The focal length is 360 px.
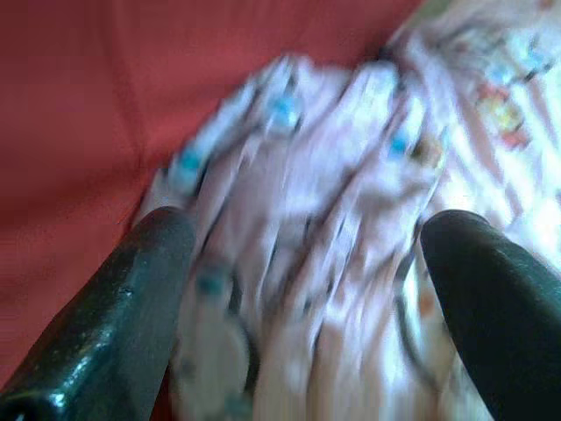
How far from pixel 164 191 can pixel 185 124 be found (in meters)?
0.068

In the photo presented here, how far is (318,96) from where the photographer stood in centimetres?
37.2

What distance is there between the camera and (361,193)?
33.0 cm

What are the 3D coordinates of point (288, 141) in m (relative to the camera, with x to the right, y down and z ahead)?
(0.006, -0.063, 0.325)

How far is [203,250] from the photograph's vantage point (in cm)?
31.3

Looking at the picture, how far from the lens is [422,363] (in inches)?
11.05

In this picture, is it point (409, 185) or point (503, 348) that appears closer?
point (503, 348)

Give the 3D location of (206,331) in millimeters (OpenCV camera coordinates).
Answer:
(-70, 112, 325)

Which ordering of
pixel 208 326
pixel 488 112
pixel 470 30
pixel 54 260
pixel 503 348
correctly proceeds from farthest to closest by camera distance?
pixel 470 30 → pixel 488 112 → pixel 208 326 → pixel 54 260 → pixel 503 348

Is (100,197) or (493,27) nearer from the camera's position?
(100,197)

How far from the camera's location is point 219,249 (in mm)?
309

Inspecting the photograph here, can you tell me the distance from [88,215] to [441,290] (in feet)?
0.697

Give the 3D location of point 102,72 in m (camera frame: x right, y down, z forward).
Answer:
(-0.081, -0.062, 0.157)

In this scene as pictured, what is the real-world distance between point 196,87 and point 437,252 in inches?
8.12

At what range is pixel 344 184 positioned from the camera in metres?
0.334

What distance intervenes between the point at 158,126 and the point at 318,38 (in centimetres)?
25.3

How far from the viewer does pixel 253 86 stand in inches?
13.07

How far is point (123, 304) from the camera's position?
0.203 ft

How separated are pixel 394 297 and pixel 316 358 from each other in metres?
0.087

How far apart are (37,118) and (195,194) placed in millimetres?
171

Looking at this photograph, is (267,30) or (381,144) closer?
(267,30)

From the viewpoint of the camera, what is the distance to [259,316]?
30.9 centimetres

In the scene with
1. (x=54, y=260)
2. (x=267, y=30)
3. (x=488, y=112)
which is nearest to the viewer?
(x=54, y=260)
